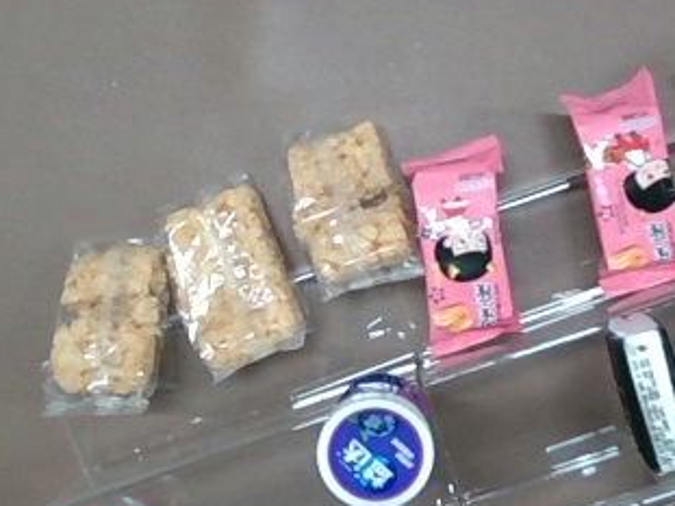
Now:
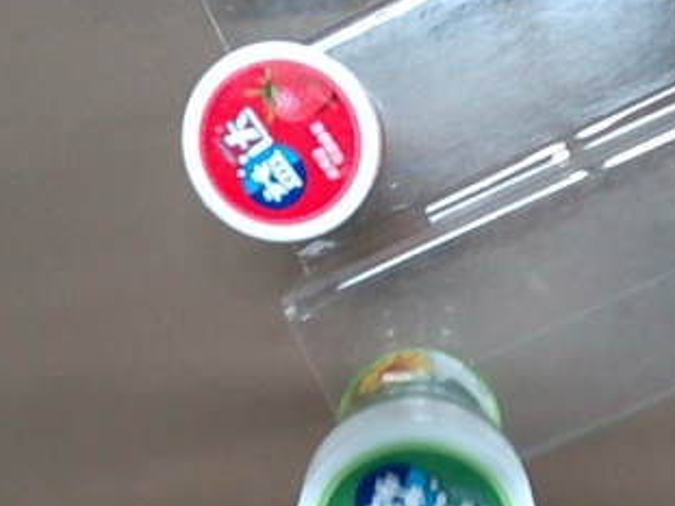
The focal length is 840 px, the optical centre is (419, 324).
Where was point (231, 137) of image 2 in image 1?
out of view
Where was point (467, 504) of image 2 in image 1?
out of view
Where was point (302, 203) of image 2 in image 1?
out of view
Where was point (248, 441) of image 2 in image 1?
out of view
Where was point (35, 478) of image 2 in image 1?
out of view
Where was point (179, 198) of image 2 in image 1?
out of view
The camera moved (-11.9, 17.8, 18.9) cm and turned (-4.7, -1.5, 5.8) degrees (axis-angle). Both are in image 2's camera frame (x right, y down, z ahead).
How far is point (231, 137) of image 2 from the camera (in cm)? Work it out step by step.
In image 1: out of view, so can't triangulate
Depth ≈ 23.0 cm
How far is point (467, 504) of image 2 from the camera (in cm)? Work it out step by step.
In image 1: out of view, so can't triangulate
Depth ≈ 18.3 cm
